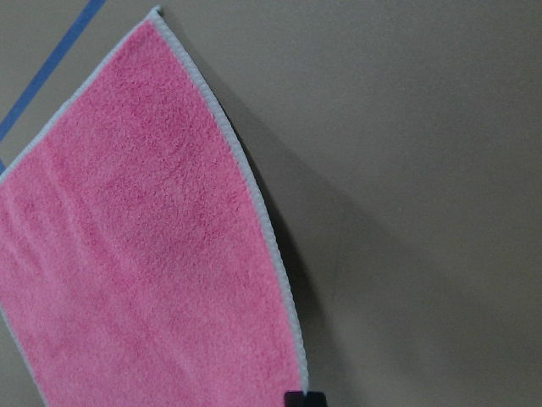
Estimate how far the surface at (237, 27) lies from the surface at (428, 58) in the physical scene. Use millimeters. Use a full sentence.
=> In the real scene, the surface at (428, 58) and the surface at (237, 27) are separated by 105 millimeters, point to point.
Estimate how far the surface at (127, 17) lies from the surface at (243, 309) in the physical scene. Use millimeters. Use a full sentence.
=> In the real scene, the surface at (243, 309) and the surface at (127, 17) are separated by 194 millimeters, point to point.
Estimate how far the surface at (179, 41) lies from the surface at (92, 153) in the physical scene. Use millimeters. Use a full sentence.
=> In the real scene, the surface at (92, 153) and the surface at (179, 41) are separated by 92 millimeters, point to point.
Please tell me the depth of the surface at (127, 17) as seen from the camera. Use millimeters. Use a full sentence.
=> Relative to the camera, the surface at (127, 17) sits at a depth of 247 millimeters.
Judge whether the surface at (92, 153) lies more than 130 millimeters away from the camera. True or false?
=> True.
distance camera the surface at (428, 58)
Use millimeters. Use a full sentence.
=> The camera is separated from the surface at (428, 58) by 187 millimeters.
